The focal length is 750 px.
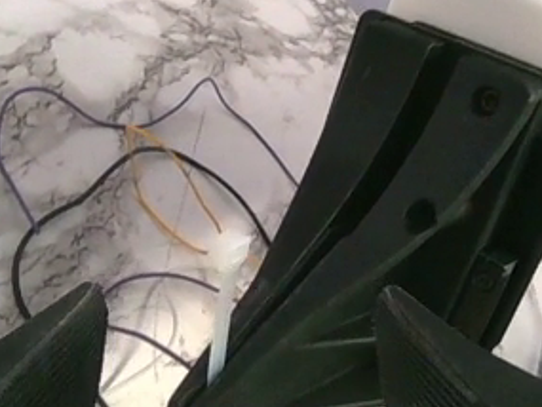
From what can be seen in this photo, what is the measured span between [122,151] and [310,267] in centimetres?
18.9

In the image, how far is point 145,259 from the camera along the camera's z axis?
33.1 cm

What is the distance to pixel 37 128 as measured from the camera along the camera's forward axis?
12.82 inches

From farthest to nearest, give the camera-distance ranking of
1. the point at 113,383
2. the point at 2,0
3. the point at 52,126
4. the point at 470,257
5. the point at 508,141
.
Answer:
the point at 2,0
the point at 52,126
the point at 113,383
the point at 470,257
the point at 508,141

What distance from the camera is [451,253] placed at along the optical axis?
0.202 metres

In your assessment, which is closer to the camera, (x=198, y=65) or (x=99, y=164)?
(x=99, y=164)

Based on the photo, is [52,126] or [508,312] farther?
[52,126]

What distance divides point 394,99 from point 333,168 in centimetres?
2.4

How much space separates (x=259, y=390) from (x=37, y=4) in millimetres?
263

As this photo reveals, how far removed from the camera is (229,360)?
18.4cm

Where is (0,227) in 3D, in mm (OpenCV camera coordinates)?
(-104, 9, 283)

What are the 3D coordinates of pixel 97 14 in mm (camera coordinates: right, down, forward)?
(-95, -104, 408)

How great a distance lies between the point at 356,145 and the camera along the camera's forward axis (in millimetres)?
199

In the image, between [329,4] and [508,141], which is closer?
[508,141]

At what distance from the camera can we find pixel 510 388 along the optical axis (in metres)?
0.093

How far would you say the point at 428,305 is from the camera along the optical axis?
0.685ft

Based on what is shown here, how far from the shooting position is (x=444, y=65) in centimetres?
19.5

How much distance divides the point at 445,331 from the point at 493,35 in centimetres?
10.2

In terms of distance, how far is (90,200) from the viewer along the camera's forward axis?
326 millimetres

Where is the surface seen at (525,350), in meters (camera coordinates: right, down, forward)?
(0.198, 0.115, 0.583)

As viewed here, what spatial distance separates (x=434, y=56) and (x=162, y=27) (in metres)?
0.286

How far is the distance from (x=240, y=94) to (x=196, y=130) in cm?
6.8

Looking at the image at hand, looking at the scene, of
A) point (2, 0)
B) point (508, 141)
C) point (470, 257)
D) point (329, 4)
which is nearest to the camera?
point (508, 141)
